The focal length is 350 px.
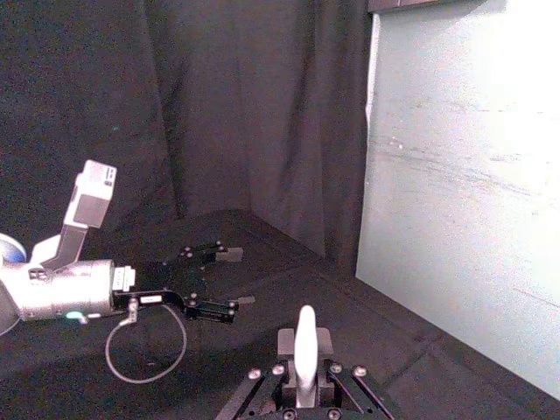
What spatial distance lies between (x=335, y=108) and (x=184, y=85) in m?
0.366

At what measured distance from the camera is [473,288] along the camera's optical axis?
0.756 meters

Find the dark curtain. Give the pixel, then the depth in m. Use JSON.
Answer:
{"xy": [220, 113], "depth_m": 0.803}

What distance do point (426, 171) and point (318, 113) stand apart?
29.6cm

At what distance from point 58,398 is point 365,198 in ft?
2.605

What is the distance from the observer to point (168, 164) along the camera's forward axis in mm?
795

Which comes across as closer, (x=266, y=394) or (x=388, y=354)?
(x=266, y=394)

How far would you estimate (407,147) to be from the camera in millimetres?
818

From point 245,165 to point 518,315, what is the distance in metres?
0.687

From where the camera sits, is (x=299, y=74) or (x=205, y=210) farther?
(x=205, y=210)

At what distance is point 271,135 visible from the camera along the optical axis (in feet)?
2.847

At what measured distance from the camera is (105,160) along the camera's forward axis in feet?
2.404

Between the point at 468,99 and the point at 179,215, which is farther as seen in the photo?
the point at 179,215

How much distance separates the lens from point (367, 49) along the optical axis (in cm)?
81.9

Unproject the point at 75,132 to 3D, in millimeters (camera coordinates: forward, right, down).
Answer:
(690, -411, -158)

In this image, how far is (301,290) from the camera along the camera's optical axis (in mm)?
575

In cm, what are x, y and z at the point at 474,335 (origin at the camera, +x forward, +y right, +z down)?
(77.6, 44.4, 28.4)

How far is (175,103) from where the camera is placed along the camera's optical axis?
0.756m
